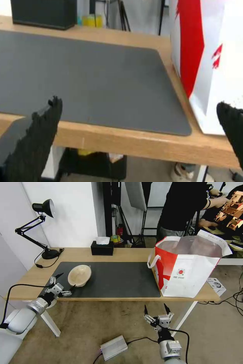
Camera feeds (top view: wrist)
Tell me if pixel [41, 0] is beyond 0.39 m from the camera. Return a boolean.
true

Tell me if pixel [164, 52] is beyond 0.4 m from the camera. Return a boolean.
true

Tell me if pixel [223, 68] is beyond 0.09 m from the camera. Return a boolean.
true

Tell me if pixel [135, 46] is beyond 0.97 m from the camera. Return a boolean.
false

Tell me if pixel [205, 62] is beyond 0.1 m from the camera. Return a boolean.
true

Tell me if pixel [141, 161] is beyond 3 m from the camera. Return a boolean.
false

